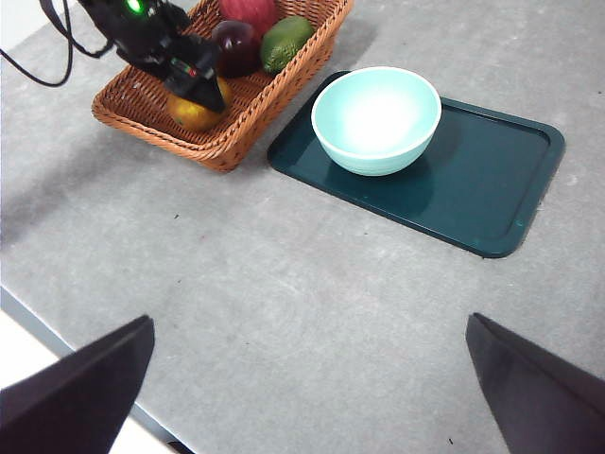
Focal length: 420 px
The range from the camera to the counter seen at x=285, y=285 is 0.38 m.
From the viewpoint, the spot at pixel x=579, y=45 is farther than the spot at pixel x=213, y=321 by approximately 0.11 m.
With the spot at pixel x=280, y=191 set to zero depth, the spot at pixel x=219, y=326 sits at -0.07 m.
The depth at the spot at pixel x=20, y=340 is 0.39 m.
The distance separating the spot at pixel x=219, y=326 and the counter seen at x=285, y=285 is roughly 0.07 m.
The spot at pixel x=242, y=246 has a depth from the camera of 0.41 m.
